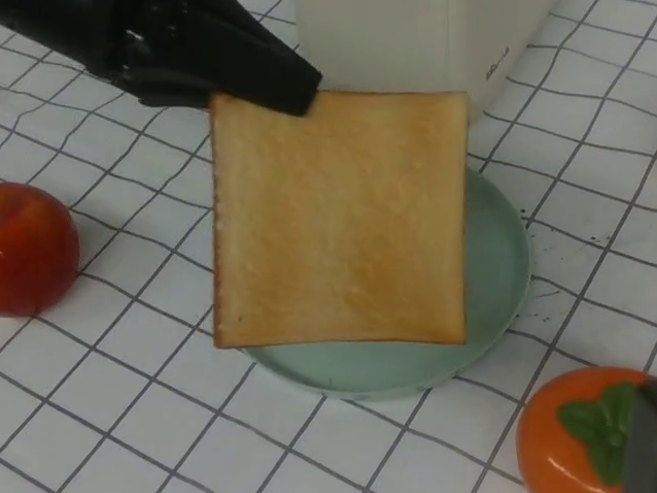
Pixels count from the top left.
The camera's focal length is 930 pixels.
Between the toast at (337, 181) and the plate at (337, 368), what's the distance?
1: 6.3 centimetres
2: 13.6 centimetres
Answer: 2
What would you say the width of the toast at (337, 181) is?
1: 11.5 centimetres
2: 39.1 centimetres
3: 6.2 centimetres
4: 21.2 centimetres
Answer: 1
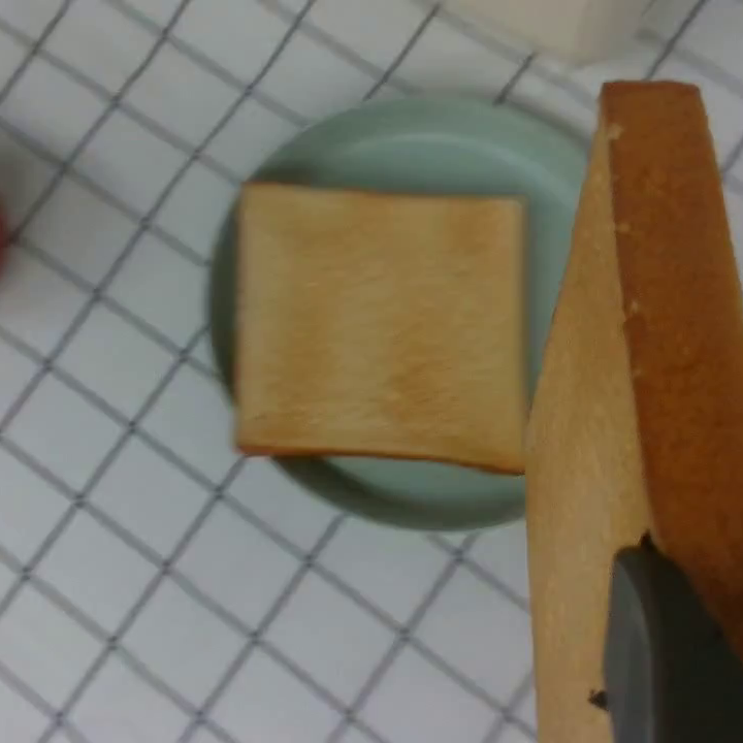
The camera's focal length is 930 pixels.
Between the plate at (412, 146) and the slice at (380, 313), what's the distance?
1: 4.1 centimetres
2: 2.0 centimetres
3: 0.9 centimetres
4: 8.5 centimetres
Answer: 4
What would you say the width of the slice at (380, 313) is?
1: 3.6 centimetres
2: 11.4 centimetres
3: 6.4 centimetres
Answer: 2
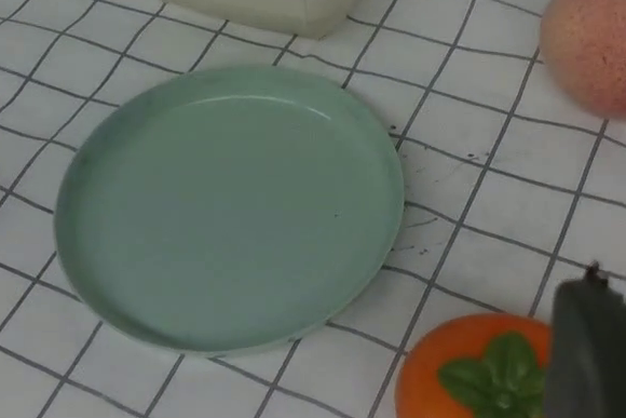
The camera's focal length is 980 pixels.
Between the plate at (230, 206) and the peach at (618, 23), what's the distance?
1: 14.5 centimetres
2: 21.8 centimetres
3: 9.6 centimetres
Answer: 2
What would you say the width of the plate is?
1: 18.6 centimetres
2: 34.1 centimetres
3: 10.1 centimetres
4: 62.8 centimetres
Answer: 1
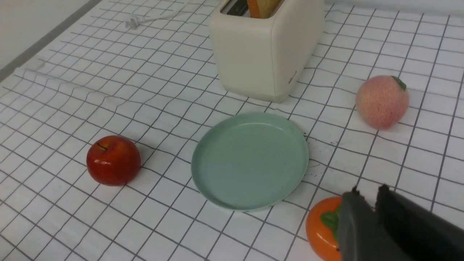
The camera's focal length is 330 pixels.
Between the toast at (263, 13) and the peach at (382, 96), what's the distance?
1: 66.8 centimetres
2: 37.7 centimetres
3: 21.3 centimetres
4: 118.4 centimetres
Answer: 3
